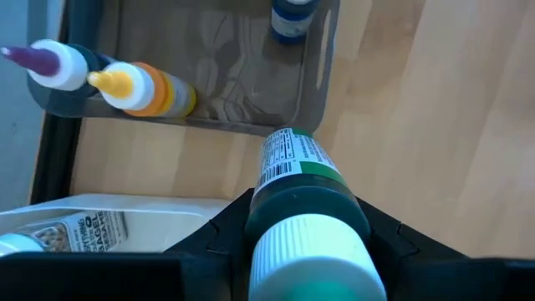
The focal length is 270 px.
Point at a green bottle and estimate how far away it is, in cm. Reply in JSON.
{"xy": [305, 219], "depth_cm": 6.2}
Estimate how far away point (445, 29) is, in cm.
25.2
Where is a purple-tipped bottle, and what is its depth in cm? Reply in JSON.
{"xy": [42, 67], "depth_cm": 14.7}
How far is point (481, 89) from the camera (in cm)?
25.8
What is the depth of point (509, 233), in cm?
27.3
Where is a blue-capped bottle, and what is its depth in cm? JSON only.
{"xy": [292, 15], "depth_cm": 18.1}
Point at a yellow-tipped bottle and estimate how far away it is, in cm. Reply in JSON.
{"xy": [142, 88], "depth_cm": 15.8}
